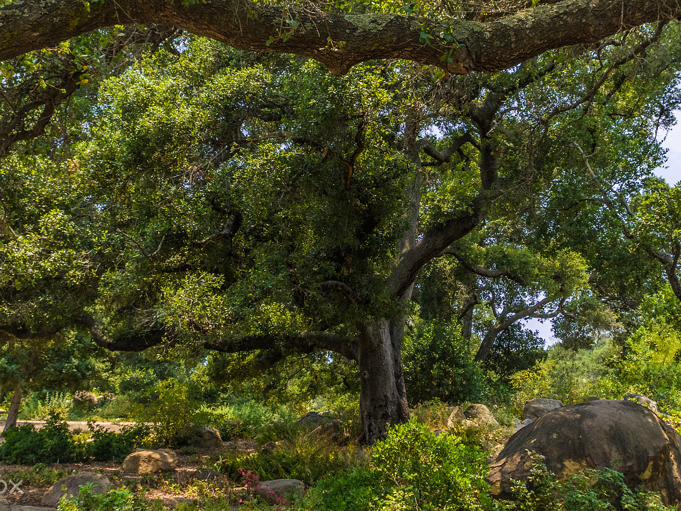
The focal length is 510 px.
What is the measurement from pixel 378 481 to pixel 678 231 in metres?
5.55

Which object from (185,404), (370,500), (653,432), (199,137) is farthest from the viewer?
(185,404)

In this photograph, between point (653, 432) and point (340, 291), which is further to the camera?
point (340, 291)

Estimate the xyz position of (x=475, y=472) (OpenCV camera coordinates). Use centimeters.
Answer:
(151, 241, 561)

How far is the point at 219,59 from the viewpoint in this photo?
10113 mm

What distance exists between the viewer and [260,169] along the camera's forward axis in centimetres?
807

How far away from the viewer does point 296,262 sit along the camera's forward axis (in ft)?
26.6

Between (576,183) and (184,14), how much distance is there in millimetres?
9023

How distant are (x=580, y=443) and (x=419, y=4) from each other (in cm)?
584

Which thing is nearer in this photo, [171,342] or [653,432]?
[653,432]

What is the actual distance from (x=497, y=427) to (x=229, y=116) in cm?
992

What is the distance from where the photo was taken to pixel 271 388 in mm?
17812

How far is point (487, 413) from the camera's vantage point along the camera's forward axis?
14068mm

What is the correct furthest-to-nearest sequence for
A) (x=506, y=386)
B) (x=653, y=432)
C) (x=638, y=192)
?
1. (x=506, y=386)
2. (x=638, y=192)
3. (x=653, y=432)

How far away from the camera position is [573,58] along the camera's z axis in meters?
7.52

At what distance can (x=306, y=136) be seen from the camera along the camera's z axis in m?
7.90

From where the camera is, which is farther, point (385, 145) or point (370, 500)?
point (385, 145)

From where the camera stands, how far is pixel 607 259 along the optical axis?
9.98 metres

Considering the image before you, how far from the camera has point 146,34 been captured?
694 centimetres

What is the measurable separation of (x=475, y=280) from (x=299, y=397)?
789 centimetres

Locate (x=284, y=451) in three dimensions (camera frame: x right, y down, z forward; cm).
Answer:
(-118, 417, 1086)

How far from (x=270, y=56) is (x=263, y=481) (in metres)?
8.05

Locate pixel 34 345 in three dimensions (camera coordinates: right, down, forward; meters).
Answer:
(-8.43, 2.49, 14.23)
